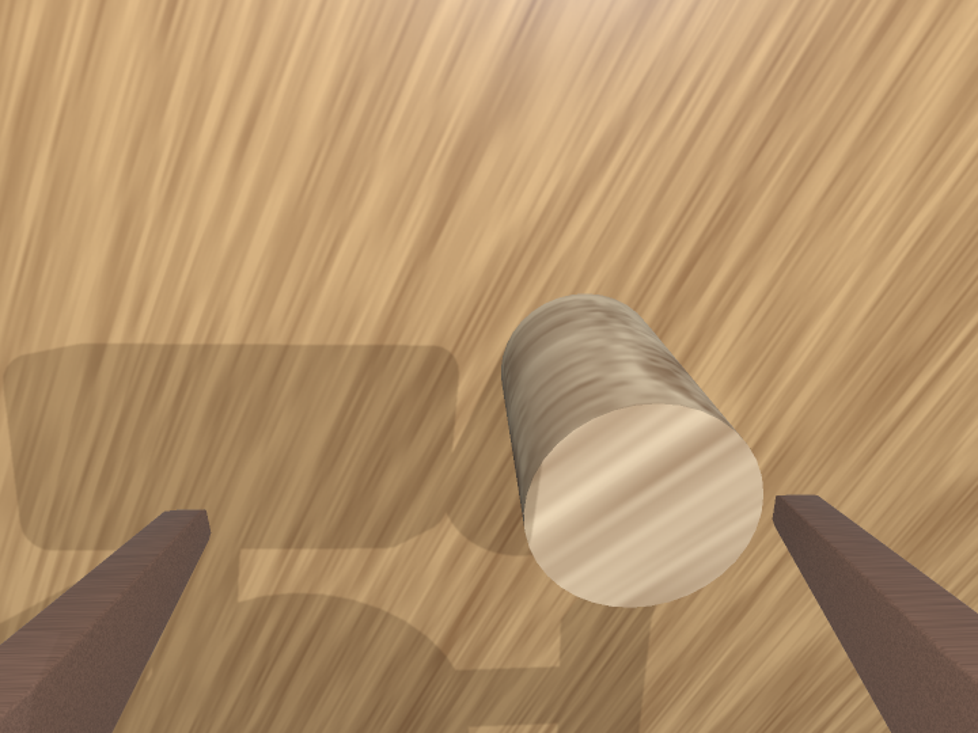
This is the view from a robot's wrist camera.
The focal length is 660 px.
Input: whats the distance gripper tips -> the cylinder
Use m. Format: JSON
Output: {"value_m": 0.031}
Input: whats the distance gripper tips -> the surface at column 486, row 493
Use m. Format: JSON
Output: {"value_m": 0.042}
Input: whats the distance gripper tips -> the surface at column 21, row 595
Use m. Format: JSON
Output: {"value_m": 0.127}
